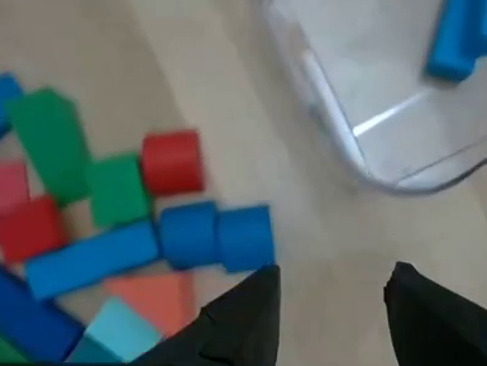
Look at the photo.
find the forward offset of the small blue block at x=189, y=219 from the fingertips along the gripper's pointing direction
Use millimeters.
Approx. 115 mm.
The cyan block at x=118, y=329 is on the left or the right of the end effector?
That's left.
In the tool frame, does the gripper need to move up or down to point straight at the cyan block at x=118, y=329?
Go down.
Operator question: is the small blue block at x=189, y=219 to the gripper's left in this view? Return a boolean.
true
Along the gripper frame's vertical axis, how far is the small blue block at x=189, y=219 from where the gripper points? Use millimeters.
It's 31 mm down in the gripper's frame.
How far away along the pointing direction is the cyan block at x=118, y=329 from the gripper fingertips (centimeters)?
Estimated 9.2 cm.
